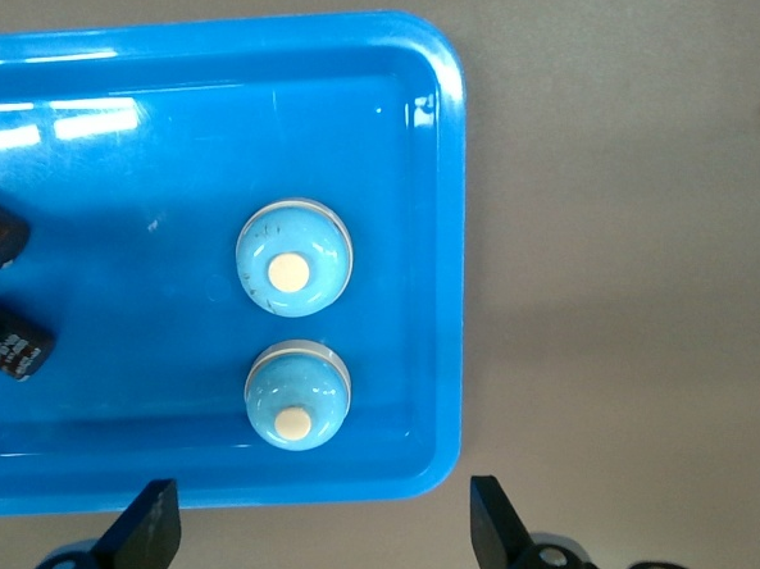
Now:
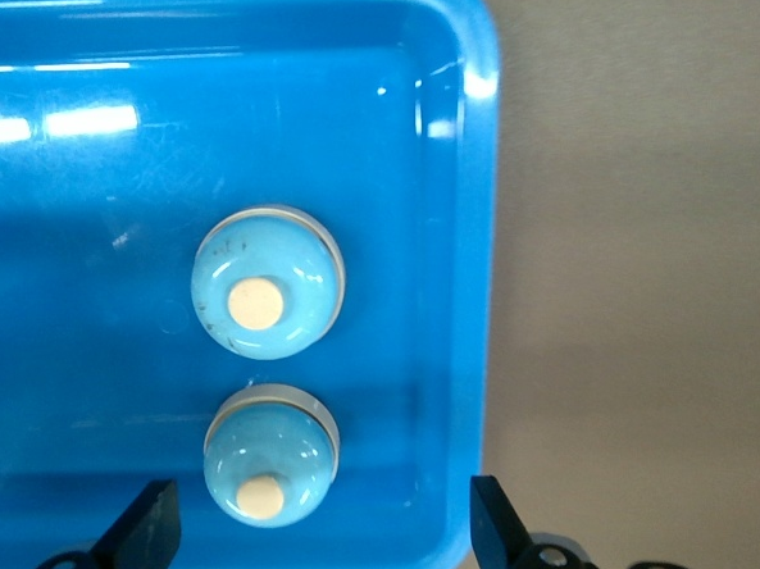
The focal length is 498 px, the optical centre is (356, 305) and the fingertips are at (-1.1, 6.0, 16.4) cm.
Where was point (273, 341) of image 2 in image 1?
[301, 302]
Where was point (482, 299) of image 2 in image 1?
[458, 266]
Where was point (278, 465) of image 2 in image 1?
[306, 398]
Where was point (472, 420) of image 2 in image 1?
[453, 361]
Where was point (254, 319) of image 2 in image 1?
[288, 284]
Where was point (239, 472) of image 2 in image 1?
[275, 405]
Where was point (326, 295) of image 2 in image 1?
[339, 266]
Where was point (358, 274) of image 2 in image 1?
[362, 250]
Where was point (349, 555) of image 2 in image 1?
[360, 473]
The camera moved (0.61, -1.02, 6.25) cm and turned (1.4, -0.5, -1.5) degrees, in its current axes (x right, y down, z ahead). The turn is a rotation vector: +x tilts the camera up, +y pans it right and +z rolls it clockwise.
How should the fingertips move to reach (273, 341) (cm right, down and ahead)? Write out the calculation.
Same point in image 1: (301, 302)
Lens distortion: small
With the camera's turn undone = (301, 302) rotated by (-1.4, 0.5, 1.5) degrees = (305, 313)
Parallax in x = 305 - 273 = 32 px
Pixels from centre = 305 - 356 = -51 px
Depth = (focal length × move right - pixels from centre × move ahead) / parallax = (498 × 0.61 - (-51) × 6.25) / 32 = (303.78 - (-318.75)) / 32 = 622.53 / 32 = 19.5 cm
Right of the camera = (x - centre x) × depth / focal length = (273 - 356) × 19.5 / 498 = -3.2 cm
Down from the camera = (y - centre y) × depth / focal length = (341 - 305) × 19.5 / 498 = 1.4 cm
From the fingertips = (right, down, depth) - fingertips = (-3.2, 1.4, 19.5) - (-1.1, 6.0, 16.4) = (-2.1, -4.6, 3.1) cm
Between the fingers? no
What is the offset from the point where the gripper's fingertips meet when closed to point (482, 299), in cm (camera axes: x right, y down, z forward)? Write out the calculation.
Same point in image 1: (458, 266)
Lens distortion: small
With the camera's turn undone = (458, 266) rotated by (-1.4, 0.5, 1.5) degrees = (463, 281)
Parallax in x = 463 - 482 = -19 px
Pixels from centre = 463 - 356 = 107 px
Depth = (focal length × move right - pixels from centre × move ahead) / parallax = (498 × 0.61 - 107 × 6.25) / (-19) = (303.78 - 668.75) / (-19) = -364.97 / (-19) = 19.2 cm
Right of the camera = (x - centre x) × depth / focal length = (482 - 356) × 19.2 / 498 = 4.9 cm
Down from the camera = (y - centre y) × depth / focal length = (299 - 305) × 19.2 / 498 = -0.2 cm
From the fingertips = (right, down, depth) - fingertips = (4.9, -0.2, 19.2) - (-1.1, 6.0, 16.4) = (6.0, -6.2, 2.8) cm
Between the fingers? no
